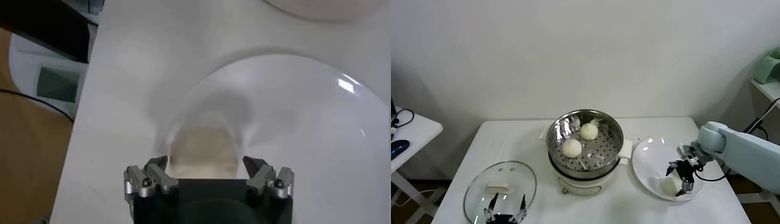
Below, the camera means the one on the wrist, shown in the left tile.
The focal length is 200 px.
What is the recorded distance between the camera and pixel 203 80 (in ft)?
0.815

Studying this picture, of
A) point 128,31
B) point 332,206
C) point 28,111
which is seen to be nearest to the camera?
point 332,206

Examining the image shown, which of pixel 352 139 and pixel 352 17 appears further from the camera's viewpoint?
pixel 352 17

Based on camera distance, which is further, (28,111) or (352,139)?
(28,111)

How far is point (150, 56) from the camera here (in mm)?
278

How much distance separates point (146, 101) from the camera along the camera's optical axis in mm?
268

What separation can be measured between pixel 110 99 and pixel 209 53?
150 mm

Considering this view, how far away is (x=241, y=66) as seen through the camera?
0.255m

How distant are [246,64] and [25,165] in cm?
120.7

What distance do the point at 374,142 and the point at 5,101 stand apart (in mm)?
1444

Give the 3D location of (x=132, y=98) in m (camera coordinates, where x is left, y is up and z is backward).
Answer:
(0.086, 0.020, -0.269)

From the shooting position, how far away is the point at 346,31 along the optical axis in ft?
0.926

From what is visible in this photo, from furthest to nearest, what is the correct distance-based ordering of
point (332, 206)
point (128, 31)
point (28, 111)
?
point (28, 111) → point (128, 31) → point (332, 206)

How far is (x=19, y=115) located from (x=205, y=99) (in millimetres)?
1190

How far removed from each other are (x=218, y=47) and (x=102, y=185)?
240 millimetres

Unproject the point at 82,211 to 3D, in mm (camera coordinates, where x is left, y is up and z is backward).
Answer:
(143, -124, -247)

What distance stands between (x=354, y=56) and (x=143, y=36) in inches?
11.78

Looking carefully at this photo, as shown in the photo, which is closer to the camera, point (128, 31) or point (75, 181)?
point (75, 181)

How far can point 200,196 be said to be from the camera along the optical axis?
0.470 ft

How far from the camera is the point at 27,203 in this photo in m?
0.951

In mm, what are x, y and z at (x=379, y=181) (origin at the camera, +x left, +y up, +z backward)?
(-228, -85, -247)

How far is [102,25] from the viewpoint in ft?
0.935

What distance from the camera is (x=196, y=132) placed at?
0.860 feet
